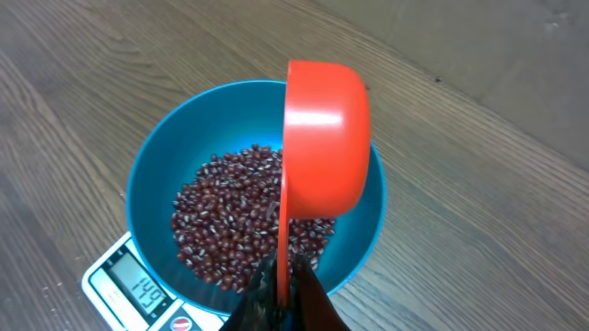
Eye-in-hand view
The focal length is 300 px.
distance from camera to the orange scoop seen at (326,137)?
a) 18.7 inches b) 10.9 inches c) 3.7 inches d) 6.3 inches
c) 3.7 inches
Please state the horizontal and vertical adjustment that aligns the gripper's axis with the scale seen at (138,306).
a) 4.8 inches to the right, then 5.1 inches down b) 4.8 inches to the left, then 5.1 inches down c) 4.8 inches to the right, then 5.1 inches up d) 4.8 inches to the left, then 5.1 inches up
b) 4.8 inches to the left, then 5.1 inches down
How far would my fingertips travel in a straight line to get to the blue bowl seen at (230,119)?
a) 1.7 inches b) 7.1 inches c) 3.4 inches
b) 7.1 inches
